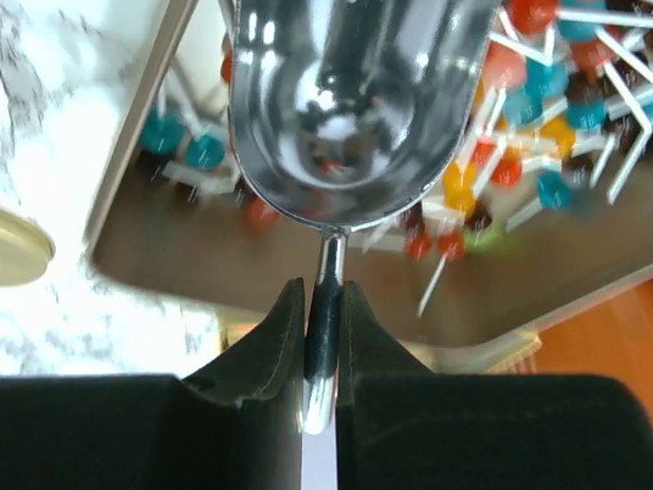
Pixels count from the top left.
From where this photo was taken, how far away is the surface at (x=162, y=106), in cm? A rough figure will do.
18 cm

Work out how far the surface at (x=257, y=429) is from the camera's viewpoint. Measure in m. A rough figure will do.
0.07 m

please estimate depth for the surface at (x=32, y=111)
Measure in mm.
187 mm

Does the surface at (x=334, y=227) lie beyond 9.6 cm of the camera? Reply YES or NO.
YES

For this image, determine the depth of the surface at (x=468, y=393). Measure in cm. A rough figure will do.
3 cm

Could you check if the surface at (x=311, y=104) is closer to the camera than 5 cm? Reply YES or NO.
NO

